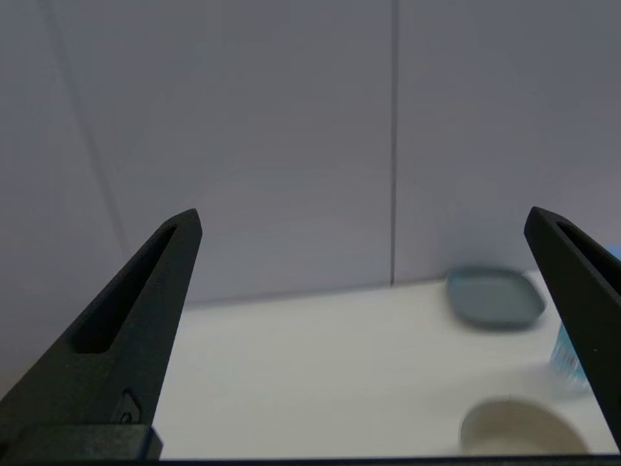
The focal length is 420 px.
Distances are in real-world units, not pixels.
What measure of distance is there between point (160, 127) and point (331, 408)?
0.403 meters

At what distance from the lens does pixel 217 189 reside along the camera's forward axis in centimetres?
58.7

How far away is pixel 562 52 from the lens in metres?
0.524

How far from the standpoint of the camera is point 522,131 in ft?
1.882

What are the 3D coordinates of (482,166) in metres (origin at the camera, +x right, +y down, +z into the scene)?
(0.253, -0.097, 0.597)

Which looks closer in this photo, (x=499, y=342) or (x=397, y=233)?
(x=499, y=342)

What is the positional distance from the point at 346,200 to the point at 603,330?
0.532 m

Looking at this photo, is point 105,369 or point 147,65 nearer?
point 105,369

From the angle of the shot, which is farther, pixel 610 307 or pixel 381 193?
pixel 381 193

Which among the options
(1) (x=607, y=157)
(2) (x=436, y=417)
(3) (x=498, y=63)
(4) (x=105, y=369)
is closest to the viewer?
(4) (x=105, y=369)

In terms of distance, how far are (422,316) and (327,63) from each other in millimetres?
375

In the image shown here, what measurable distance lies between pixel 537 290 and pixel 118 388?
64.8cm

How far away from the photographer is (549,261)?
104 millimetres

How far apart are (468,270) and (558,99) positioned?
0.288 m

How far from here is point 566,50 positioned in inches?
20.61

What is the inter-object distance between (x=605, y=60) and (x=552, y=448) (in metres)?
0.492

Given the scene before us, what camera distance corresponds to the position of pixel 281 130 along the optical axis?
0.552m

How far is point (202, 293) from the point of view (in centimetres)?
67.5

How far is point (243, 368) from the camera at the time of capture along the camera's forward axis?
555mm

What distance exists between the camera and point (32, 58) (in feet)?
1.613

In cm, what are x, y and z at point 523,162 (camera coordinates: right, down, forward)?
(31.6, -10.4, 59.8)

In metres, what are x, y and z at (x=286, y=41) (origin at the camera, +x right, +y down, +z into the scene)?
(-0.028, -0.227, 0.499)

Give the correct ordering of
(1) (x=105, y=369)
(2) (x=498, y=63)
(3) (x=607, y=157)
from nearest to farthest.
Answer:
(1) (x=105, y=369)
(2) (x=498, y=63)
(3) (x=607, y=157)
